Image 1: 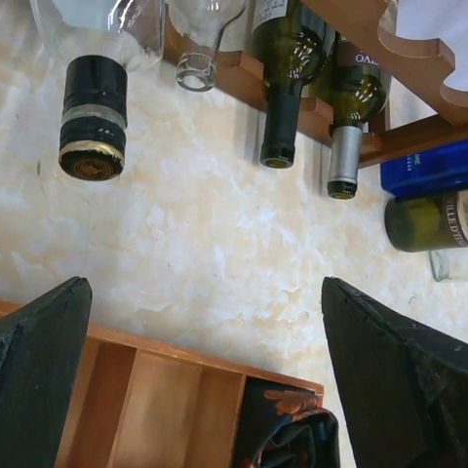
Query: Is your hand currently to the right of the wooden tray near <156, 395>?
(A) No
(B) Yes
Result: (B) Yes
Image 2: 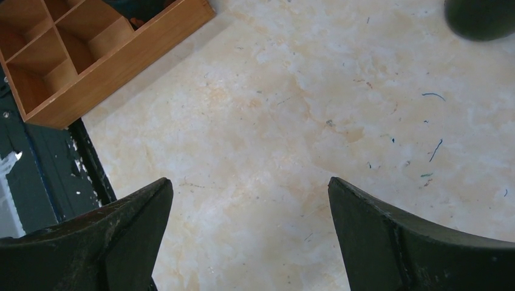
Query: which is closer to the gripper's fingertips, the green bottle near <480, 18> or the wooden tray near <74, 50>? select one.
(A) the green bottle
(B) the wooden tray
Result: (A) the green bottle
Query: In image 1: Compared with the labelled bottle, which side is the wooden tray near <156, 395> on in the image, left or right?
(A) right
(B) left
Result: (B) left
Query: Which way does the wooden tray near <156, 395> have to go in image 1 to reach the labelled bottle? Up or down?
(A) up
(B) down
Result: (A) up
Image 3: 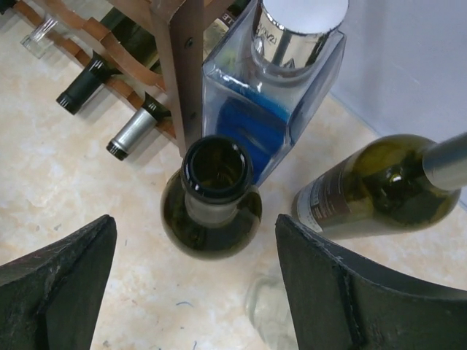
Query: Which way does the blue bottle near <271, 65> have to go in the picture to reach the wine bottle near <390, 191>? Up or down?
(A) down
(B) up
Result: (A) down
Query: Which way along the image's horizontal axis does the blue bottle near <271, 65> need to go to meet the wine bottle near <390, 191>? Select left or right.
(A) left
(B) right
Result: (B) right
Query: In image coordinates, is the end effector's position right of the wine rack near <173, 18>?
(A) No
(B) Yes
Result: (B) Yes
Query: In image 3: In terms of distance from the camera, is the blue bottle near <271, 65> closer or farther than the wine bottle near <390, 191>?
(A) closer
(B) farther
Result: (A) closer
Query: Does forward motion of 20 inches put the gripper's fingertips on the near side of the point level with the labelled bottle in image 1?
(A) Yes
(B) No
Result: (B) No
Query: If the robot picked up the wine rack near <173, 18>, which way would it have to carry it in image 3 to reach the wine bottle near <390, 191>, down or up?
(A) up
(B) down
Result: (B) down
